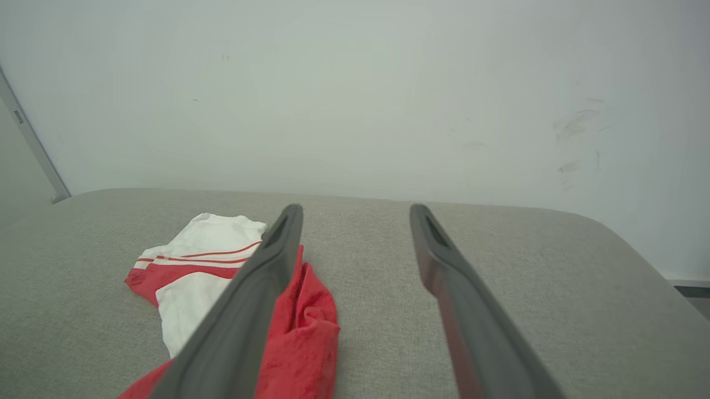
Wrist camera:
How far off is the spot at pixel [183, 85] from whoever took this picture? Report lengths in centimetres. 62.3
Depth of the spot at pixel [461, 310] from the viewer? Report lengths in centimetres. 6.7
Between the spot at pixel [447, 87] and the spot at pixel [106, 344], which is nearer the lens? spot at pixel [106, 344]
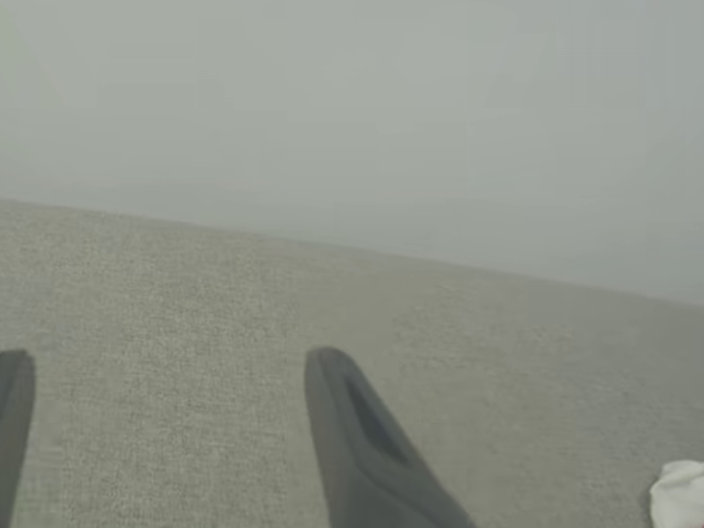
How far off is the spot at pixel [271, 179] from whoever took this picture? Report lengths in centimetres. 57.0
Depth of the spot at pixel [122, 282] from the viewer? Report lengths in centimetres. 31.6
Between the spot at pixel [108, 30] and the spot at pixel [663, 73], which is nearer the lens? spot at pixel [108, 30]
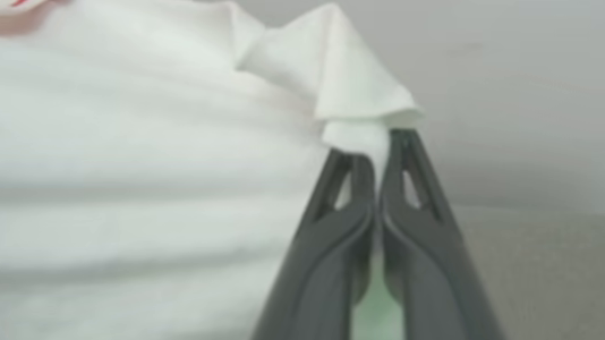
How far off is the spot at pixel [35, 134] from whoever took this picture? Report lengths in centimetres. 13.6
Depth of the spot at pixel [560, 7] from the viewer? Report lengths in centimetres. 43.4
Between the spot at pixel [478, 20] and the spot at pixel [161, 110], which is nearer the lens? spot at pixel [161, 110]
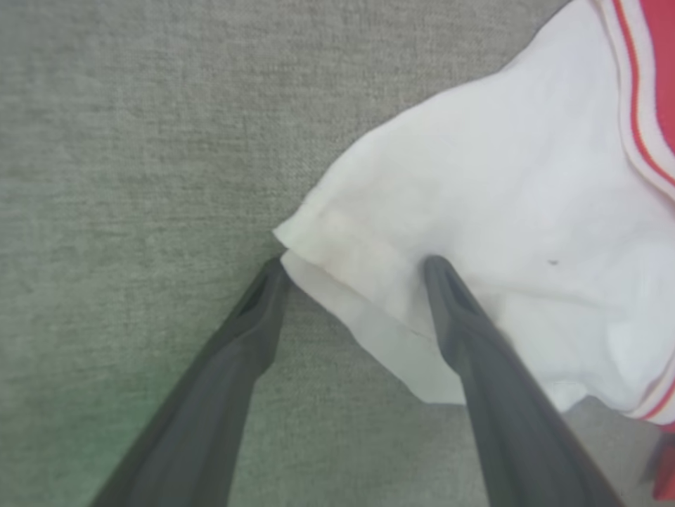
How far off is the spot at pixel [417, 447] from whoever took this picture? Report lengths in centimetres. 11.8
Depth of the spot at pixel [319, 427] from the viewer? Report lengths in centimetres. 10.8
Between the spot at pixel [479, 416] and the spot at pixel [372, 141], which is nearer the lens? spot at pixel [479, 416]
